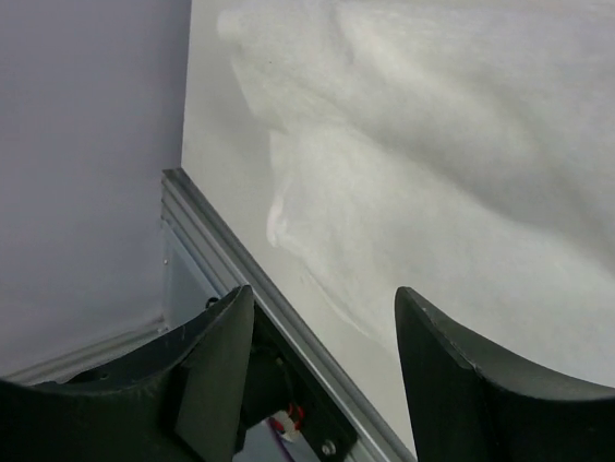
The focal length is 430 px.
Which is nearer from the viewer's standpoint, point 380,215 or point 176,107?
point 380,215

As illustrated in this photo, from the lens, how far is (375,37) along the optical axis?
0.219 metres

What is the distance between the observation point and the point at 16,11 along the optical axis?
1.218 ft

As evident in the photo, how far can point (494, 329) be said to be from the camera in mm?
204

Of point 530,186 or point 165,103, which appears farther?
point 165,103

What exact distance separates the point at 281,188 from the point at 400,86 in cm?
15.1

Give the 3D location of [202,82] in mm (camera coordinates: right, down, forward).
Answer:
(-103, -146, 430)

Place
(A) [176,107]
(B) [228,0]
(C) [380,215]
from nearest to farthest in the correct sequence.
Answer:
(C) [380,215], (B) [228,0], (A) [176,107]

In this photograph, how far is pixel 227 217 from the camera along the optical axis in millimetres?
458

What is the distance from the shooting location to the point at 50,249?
0.525 meters

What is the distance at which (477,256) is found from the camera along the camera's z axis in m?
0.202

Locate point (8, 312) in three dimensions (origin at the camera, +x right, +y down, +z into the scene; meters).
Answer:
(-0.372, 0.102, 0.542)

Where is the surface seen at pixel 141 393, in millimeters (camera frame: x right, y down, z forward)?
(-24, 23, 61)

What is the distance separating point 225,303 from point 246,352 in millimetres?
20

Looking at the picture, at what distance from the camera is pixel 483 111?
0.180 meters

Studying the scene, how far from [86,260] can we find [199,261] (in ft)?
0.513

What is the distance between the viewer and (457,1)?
20.7 centimetres

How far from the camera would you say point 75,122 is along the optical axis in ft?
1.489

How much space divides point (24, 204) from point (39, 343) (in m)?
0.234

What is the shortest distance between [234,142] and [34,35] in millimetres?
194

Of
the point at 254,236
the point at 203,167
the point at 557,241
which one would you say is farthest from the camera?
the point at 203,167

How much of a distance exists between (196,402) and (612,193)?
0.158m

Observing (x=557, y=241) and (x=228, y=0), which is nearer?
(x=557, y=241)
